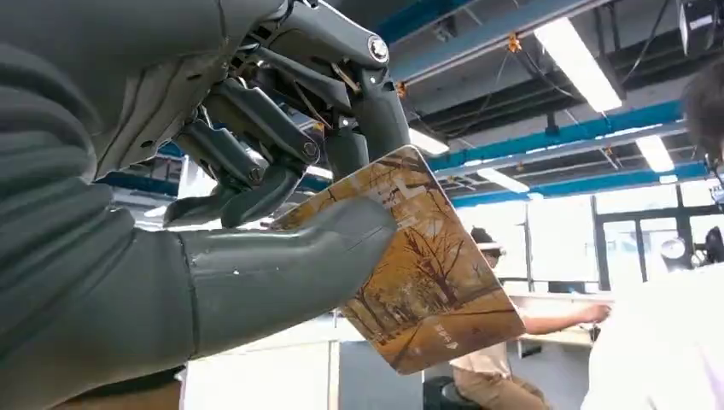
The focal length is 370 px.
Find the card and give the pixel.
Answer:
[426, 266]

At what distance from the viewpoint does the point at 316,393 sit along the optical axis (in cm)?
49.2
